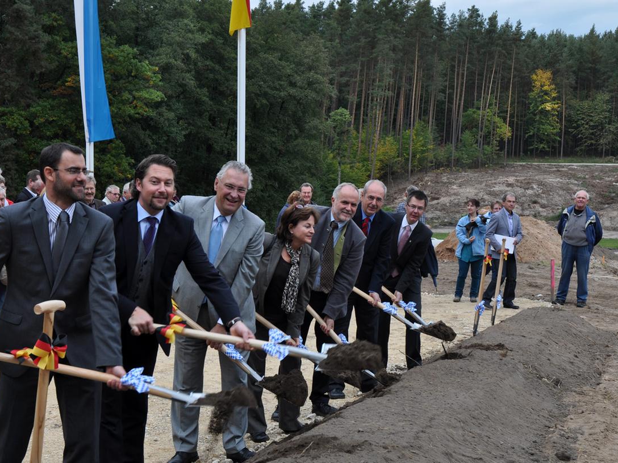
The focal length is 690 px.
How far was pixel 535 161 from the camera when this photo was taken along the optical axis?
236 ft

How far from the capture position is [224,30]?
4077 centimetres

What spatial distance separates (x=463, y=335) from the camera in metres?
10.8

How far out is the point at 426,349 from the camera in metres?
9.86

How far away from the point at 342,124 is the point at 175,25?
968 inches

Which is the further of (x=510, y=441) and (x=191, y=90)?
(x=191, y=90)

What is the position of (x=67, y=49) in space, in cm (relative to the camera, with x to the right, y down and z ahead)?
(-1022, -772, 2935)

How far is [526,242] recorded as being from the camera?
24200 millimetres

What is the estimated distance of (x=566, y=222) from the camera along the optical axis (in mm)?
13991

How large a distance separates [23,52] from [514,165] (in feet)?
156

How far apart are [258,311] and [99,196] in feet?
93.5

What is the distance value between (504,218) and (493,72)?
189 feet

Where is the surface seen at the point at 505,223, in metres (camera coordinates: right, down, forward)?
(3.81, -0.15, 13.36)

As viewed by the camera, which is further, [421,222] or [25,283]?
[421,222]

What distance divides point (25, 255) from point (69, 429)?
97 centimetres

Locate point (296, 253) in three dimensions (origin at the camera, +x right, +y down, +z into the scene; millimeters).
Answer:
(-100, 185, 5681)

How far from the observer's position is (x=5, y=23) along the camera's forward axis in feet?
98.3

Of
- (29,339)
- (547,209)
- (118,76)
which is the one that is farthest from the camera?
(547,209)

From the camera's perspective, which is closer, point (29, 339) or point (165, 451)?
point (29, 339)

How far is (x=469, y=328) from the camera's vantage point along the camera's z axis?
11402 mm

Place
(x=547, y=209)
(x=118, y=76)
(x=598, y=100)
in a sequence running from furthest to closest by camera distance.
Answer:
1. (x=598, y=100)
2. (x=547, y=209)
3. (x=118, y=76)

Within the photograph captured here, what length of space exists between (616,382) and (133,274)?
6446mm

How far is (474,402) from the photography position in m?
6.13
